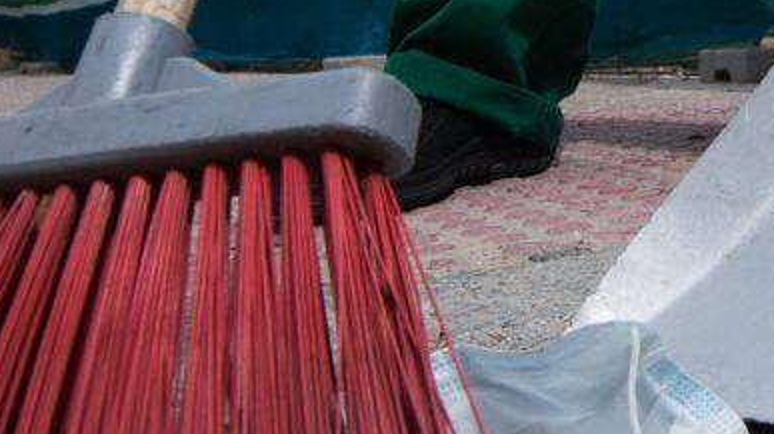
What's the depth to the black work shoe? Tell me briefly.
The range from the camera to the black work shoe is 1.101 m.

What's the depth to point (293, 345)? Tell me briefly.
The range from the camera to point (293, 345) is 0.527 m.

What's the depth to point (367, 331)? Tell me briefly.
The range from the camera to point (367, 331) is 0.530 m.

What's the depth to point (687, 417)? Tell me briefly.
The range from the camera to point (687, 417) is 0.621 m.

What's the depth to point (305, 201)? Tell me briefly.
The range from the camera to point (305, 201) is 0.559 m.

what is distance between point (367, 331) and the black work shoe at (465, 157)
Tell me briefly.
From point (367, 331) to the black work shoe at (465, 157) it is 0.571 m.

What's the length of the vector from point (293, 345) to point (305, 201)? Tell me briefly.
Point (293, 345) and point (305, 201) sit about 0.058 m from each other.

